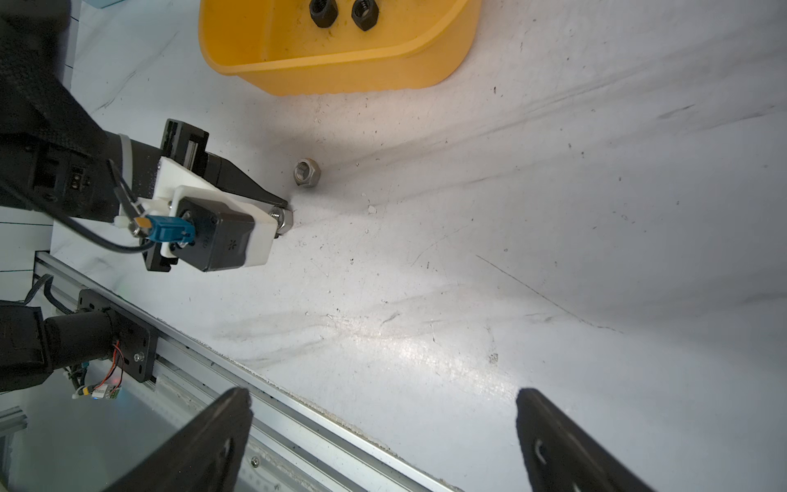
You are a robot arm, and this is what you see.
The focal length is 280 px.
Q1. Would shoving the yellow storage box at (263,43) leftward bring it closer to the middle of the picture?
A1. no

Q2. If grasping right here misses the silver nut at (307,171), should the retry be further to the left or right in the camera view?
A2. left

